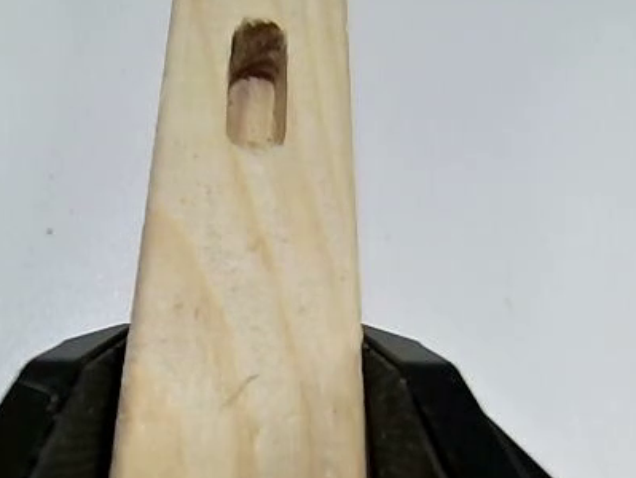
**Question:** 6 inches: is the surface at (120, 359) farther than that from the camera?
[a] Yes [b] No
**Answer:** [b]

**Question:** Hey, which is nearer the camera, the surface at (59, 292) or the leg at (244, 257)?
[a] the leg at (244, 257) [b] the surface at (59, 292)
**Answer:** [a]

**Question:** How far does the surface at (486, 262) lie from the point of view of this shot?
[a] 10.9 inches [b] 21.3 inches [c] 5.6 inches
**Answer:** [c]

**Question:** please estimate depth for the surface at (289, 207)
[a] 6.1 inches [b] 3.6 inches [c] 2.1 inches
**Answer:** [b]

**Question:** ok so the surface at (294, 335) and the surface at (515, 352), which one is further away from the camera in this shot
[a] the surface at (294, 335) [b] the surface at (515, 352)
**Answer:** [b]

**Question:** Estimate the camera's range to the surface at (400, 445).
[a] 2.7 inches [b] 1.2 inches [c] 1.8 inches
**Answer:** [a]

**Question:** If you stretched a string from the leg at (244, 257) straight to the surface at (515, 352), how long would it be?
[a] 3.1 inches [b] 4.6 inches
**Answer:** [a]

